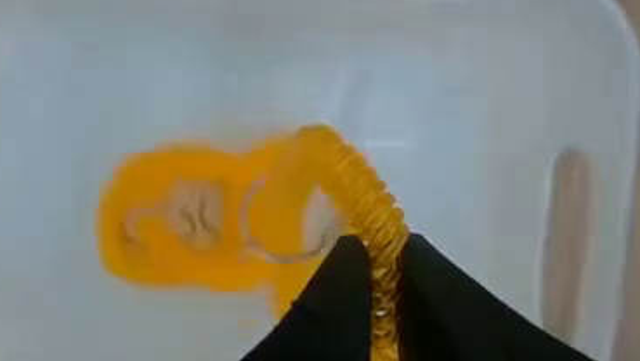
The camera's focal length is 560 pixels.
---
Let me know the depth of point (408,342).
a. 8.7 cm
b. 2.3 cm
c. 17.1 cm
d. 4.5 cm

a. 8.7 cm

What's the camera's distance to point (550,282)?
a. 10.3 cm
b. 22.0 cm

b. 22.0 cm

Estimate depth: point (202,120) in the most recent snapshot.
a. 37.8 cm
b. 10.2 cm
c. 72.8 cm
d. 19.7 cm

d. 19.7 cm

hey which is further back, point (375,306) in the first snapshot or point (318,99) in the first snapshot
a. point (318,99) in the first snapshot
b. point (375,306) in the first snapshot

a. point (318,99) in the first snapshot

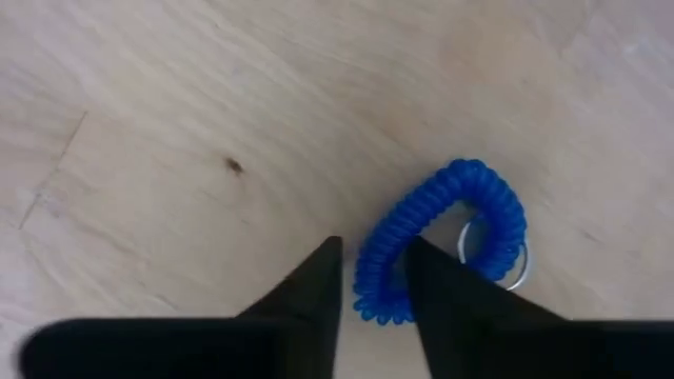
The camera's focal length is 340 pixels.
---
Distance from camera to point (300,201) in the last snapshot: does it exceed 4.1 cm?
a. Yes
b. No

a. Yes

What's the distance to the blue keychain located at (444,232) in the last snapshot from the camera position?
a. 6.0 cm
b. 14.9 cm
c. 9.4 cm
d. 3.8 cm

c. 9.4 cm

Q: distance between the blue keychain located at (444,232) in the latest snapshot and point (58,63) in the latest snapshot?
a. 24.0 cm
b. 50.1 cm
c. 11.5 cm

c. 11.5 cm

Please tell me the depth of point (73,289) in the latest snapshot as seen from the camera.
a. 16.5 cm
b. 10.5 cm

b. 10.5 cm

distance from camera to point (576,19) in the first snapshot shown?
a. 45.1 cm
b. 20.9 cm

b. 20.9 cm

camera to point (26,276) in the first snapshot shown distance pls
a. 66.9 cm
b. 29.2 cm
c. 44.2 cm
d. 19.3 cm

d. 19.3 cm

